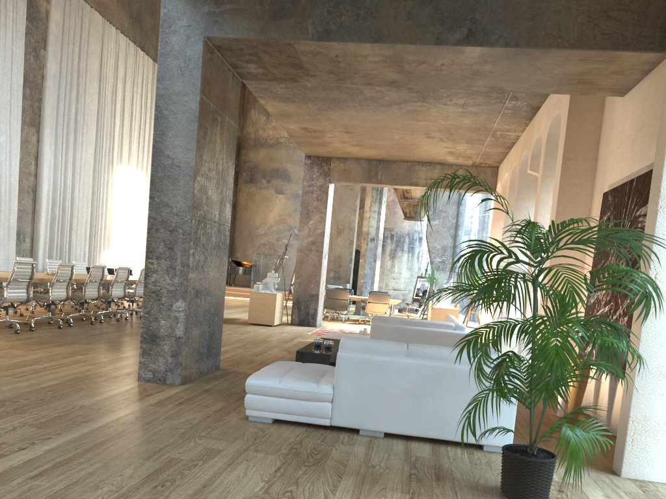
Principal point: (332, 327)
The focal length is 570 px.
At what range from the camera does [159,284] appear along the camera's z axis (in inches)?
216

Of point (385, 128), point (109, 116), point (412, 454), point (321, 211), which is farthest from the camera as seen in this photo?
point (109, 116)

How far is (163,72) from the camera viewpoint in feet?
17.5

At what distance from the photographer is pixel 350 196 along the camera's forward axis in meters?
19.7

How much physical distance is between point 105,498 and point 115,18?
20.6 metres

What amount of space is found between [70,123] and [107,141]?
2.08m

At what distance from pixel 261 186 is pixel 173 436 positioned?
79.3ft

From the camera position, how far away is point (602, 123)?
21.1 ft

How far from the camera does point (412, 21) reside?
4.98m

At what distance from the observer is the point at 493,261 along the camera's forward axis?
41.0 ft

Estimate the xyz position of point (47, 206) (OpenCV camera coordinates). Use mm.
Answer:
(-8118, -3413, 16270)

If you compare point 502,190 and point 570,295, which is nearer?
point 570,295

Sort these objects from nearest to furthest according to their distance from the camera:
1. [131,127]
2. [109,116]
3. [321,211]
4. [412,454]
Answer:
[412,454] < [321,211] < [109,116] < [131,127]

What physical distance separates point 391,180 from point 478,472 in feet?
32.3

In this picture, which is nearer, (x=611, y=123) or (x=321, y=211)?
(x=611, y=123)

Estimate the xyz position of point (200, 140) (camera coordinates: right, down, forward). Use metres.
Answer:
(-1.25, -1.77, 5.41)

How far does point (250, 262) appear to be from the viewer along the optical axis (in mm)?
27223

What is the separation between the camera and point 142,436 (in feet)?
12.6

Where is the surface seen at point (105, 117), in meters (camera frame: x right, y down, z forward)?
(-7.44, -6.82, 18.66)

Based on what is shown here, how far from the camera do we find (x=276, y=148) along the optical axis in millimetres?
26447

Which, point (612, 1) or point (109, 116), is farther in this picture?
point (109, 116)

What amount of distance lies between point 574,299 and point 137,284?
10.00m

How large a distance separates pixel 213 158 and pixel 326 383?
2806 mm
